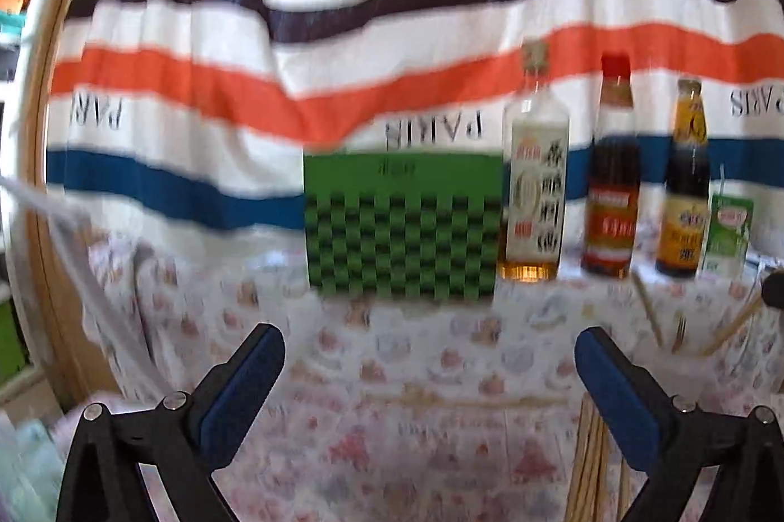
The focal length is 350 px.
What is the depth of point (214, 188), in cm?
33.7
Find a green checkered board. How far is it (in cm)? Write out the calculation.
Position in the image: (423, 234)
Opposite edges: (304, 224), (499, 227)
Apparent size = √((499 - 304)² + (227 - 224)²) = 195 px
Physical size ≈ 17.2 cm
Depth = focal length · physical size / apparent size = 350 · 17.2 / 195 = 30.9 cm
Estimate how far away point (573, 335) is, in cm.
33.1
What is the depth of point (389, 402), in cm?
35.3
